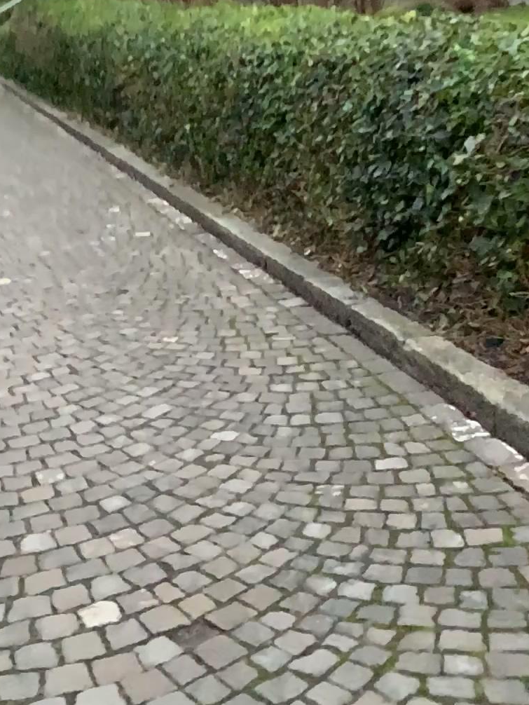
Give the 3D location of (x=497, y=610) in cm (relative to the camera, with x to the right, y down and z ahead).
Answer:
(53, 58, 260)

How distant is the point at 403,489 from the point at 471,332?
1.22m

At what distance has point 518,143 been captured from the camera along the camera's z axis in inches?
157

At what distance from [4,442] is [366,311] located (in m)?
1.72

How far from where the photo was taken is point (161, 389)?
4.12 metres

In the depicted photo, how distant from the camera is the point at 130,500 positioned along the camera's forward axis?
129 inches

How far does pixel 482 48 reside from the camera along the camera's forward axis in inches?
178

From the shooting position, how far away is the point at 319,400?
3948 millimetres

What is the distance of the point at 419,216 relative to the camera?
472 centimetres

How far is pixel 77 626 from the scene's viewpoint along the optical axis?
2649 millimetres

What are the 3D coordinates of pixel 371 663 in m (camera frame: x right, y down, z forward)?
(0.23, 0.65, 2.43)

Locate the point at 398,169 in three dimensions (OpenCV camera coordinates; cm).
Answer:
(59, -81, 486)

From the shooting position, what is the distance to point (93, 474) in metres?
3.46

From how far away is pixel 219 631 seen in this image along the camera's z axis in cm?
259
